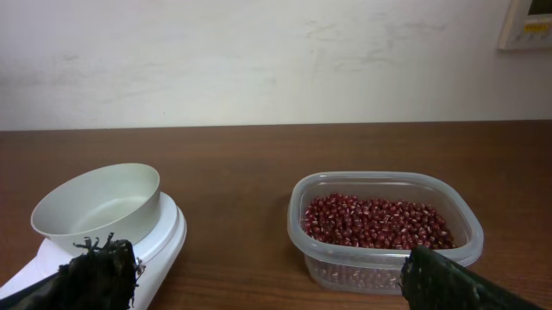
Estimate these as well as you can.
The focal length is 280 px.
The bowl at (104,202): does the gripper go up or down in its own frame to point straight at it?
To aim directly at the bowl at (104,202), the end effector must shift, in its own frame, down.
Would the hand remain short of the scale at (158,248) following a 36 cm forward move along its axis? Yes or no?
no
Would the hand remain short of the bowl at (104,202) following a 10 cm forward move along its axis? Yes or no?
yes
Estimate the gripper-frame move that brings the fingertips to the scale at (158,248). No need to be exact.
The hand-frame displacement from the fingertips to the scale at (158,248) is 12 cm to the left, 14 cm down and 15 cm forward.
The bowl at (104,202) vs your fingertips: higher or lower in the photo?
In the photo, the bowl at (104,202) appears higher than the fingertips.
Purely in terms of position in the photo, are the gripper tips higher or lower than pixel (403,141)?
The gripper tips are lower in the photo.
